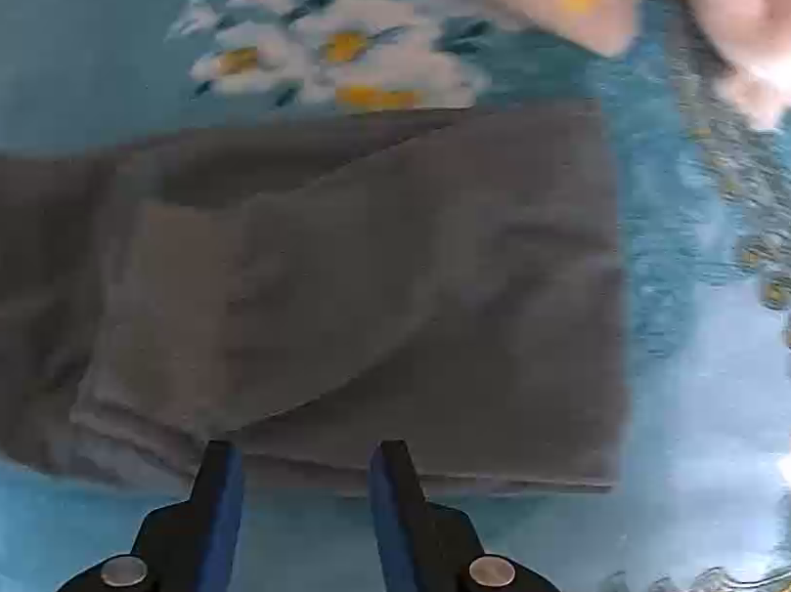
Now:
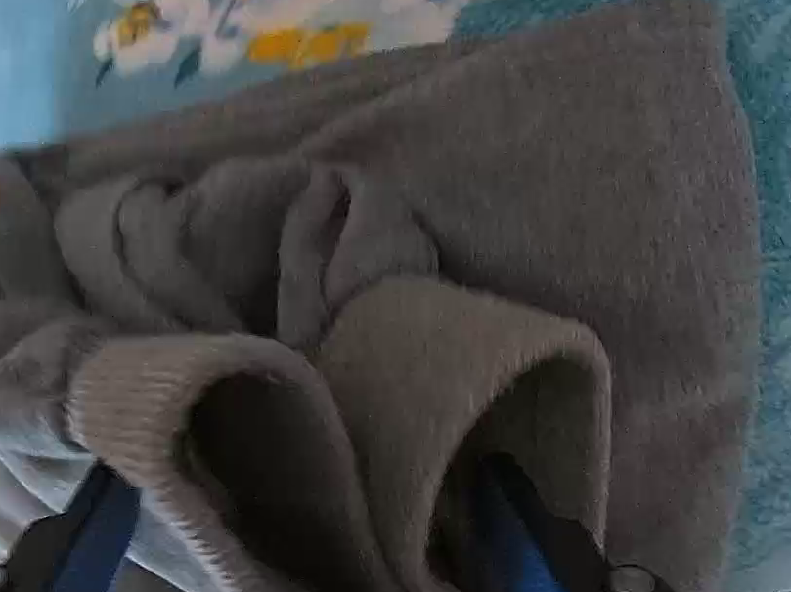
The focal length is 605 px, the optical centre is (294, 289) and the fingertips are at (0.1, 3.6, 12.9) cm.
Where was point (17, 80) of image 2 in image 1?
[96, 82]
